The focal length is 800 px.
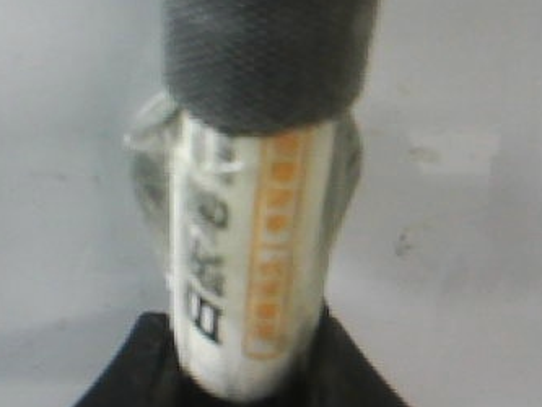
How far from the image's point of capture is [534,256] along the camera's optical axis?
5.03 inches

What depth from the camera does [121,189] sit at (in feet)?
0.371

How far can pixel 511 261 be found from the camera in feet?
0.421

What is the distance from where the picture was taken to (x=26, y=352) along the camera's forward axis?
134mm

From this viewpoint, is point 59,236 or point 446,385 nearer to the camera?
point 59,236

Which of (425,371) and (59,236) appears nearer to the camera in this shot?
(59,236)

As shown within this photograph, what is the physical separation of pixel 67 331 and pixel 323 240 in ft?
0.195

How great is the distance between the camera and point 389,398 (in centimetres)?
9.3

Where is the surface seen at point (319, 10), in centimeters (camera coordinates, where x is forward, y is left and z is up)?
(6.9, -0.4, 1.7)

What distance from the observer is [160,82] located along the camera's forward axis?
0.337 ft

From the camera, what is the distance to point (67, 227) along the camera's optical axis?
0.381 ft

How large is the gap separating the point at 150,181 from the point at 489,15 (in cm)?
4.6

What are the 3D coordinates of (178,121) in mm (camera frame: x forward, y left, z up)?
(80, 9, 8)

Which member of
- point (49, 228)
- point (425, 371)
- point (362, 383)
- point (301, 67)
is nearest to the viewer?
point (301, 67)

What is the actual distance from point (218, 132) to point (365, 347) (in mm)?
74

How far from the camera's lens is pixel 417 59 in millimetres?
102

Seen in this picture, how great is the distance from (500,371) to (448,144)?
56 millimetres

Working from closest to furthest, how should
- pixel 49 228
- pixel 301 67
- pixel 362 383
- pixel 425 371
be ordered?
pixel 301 67 → pixel 362 383 → pixel 49 228 → pixel 425 371

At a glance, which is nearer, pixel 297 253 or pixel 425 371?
pixel 297 253

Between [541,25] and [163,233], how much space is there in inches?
2.09

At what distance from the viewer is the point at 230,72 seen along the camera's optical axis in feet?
0.236

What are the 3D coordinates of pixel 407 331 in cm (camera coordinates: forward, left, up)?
(13.8, -2.3, -2.2)
